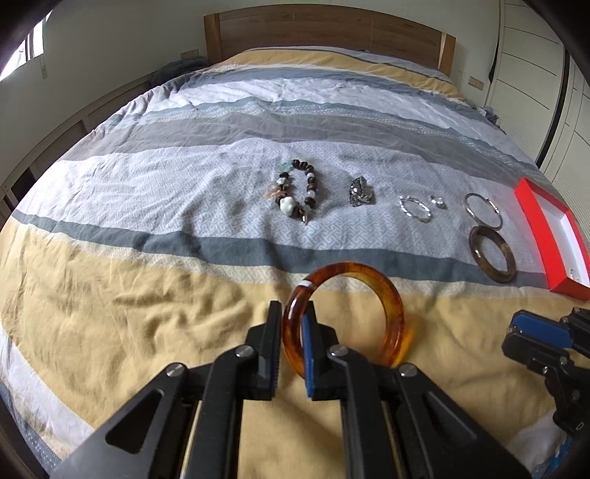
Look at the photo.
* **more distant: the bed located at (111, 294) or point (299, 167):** point (299, 167)
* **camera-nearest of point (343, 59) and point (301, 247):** point (301, 247)
